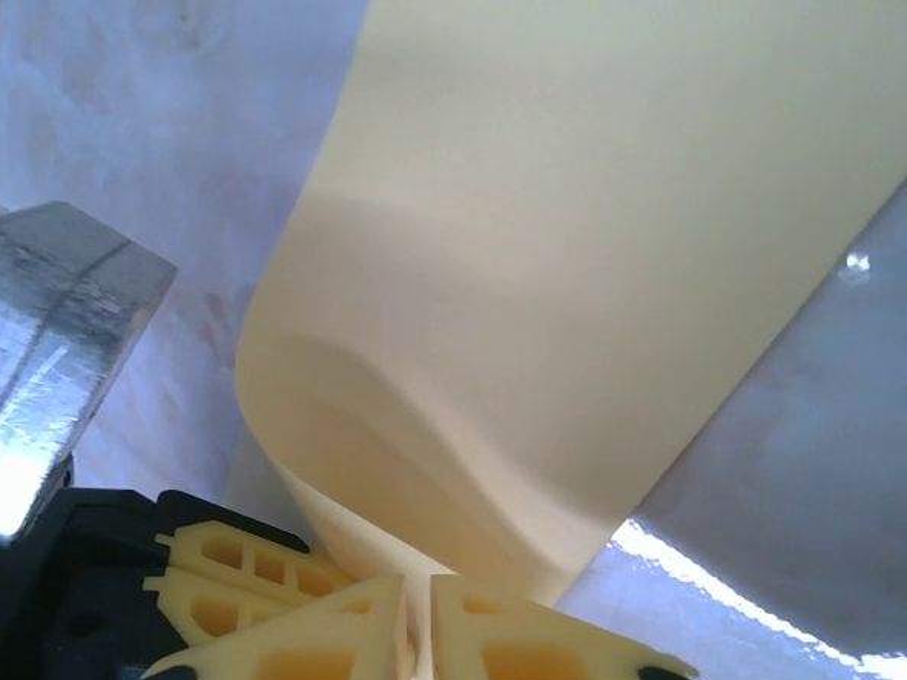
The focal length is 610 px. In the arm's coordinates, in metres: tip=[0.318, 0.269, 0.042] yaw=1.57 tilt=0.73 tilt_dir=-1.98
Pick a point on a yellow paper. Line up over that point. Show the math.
Yellow paper: pixel (567, 214)
Where the gripper would land: (524, 532)
Offset right in the picture ~ 0.008 m
Offset up in the picture ~ 0.060 m
Picture right, in the arm's axes = (cos(yaw), sin(yaw)) = (cos(1.57), sin(1.57)) = (0.001, 1.000)
Picture up, in the arm's axes = (-sin(yaw), cos(yaw)) = (-1.000, 0.001)
Move = offset right * picture right + offset up * picture up = 0.008 * (0.001, 1.000) + 0.060 * (-1.000, 0.001) = (-0.060, 0.008) m
Target = tip + move = (0.318, 0.269) + (-0.060, 0.008) = (0.258, 0.277) m
Length of the move = sqrt((-0.060)**2 + 0.008**2) = 0.061 m
Already lined up (within 0.02 m)? 0.061 >= 0.02, so no
